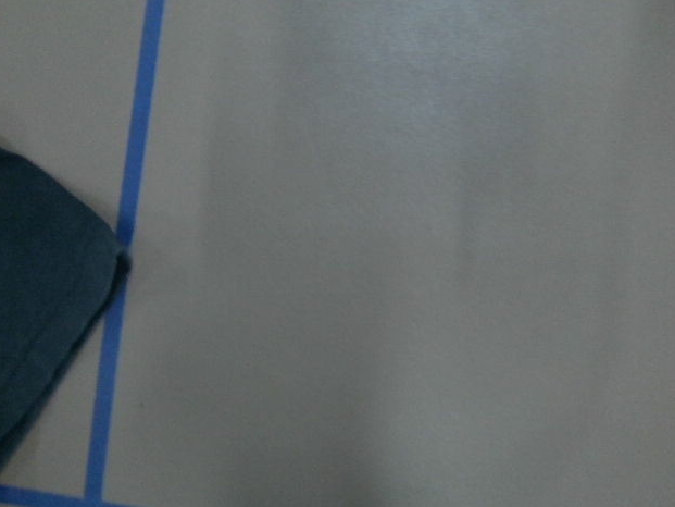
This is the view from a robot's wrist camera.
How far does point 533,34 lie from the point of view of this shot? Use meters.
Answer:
Roughly 0.255m.
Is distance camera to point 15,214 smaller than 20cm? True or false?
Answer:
False.
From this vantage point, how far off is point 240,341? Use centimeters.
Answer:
Roughly 26.0cm.
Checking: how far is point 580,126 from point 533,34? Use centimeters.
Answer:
Roughly 5.3cm.
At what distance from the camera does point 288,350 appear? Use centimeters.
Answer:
Roughly 25.9cm.
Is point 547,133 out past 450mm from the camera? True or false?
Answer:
False.
